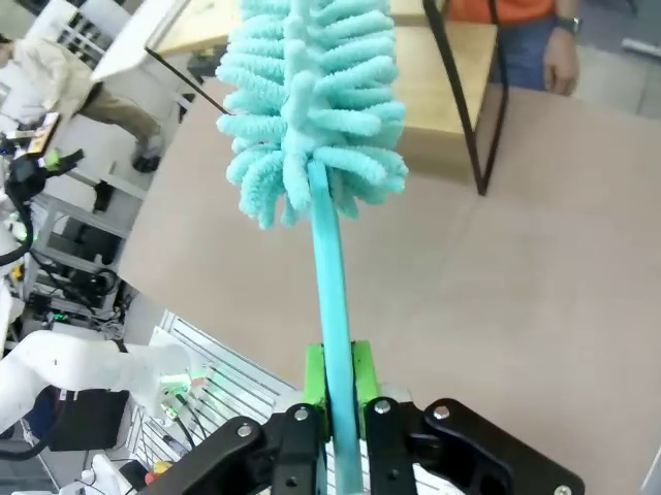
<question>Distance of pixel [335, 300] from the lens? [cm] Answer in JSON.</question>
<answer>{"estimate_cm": 12.2}</answer>
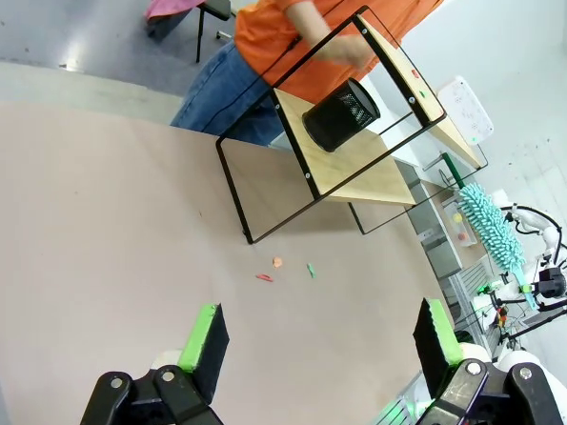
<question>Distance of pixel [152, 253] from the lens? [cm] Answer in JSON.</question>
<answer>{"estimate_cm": 45.0}</answer>
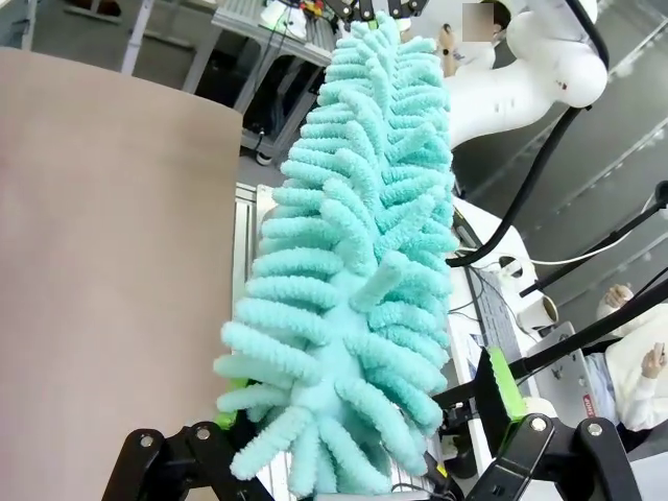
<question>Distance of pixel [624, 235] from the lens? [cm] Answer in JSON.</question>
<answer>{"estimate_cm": 92.3}</answer>
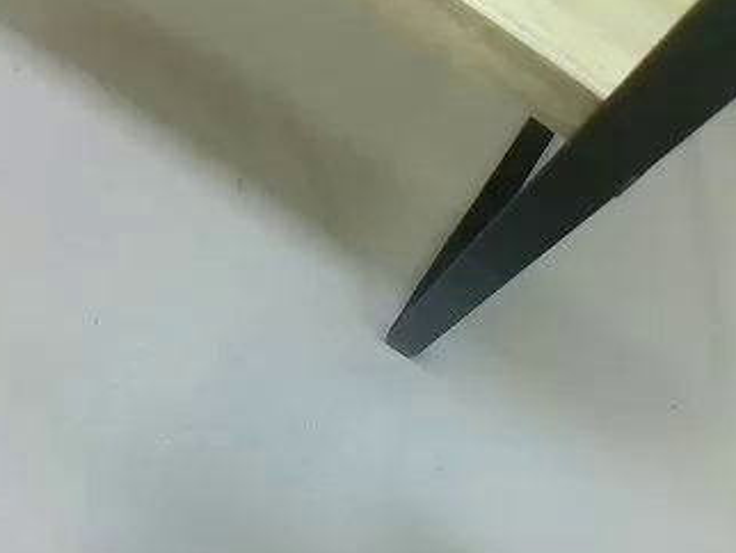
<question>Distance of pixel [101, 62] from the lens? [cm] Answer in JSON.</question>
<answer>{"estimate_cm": 26.4}</answer>
